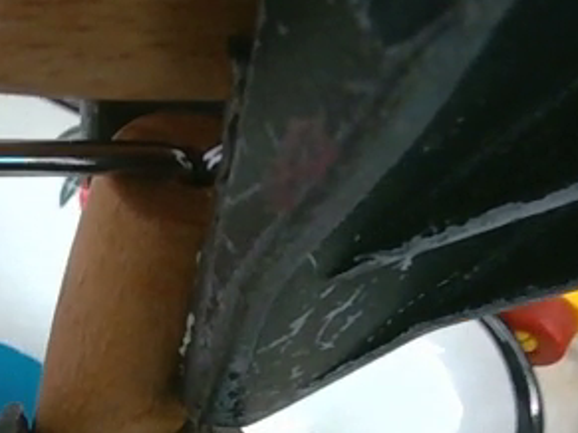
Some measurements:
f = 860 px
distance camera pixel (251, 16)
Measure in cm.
6.7 cm

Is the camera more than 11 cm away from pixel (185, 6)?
No

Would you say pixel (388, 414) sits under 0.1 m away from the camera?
No

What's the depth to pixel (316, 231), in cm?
6.6 cm

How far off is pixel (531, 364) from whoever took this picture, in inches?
12.2 in

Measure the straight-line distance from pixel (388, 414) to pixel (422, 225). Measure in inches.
8.4 in

